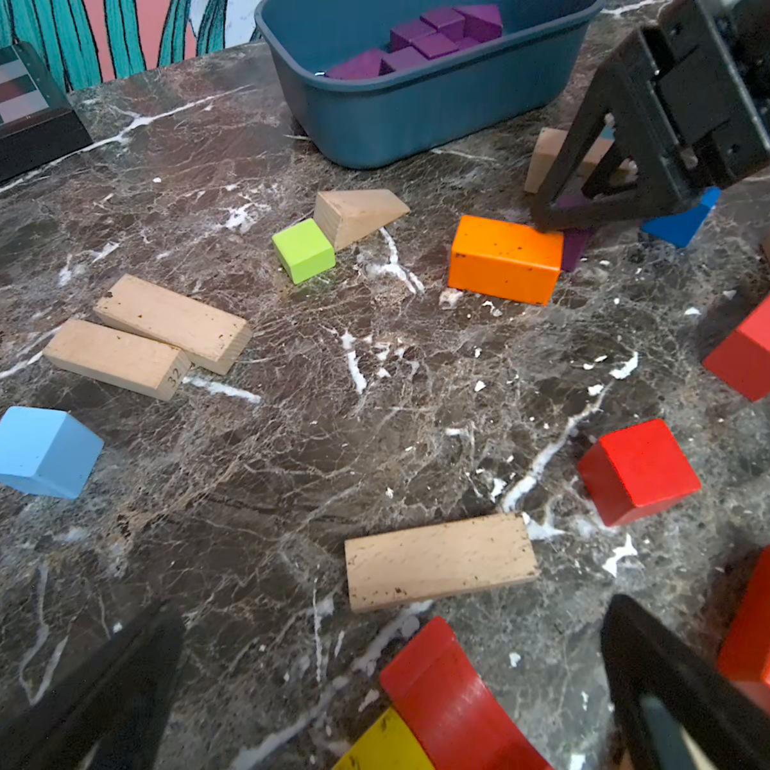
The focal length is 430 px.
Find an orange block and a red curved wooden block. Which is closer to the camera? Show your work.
Orange block: pixel (504, 258), depth ≈ 23.5 cm
Red curved wooden block: pixel (756, 359), depth ≈ 20.3 cm
Comparison: 20.3 < 23.5
Closer: red curved wooden block
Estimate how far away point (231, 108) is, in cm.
38.0
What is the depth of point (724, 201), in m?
0.291
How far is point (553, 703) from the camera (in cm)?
16.0
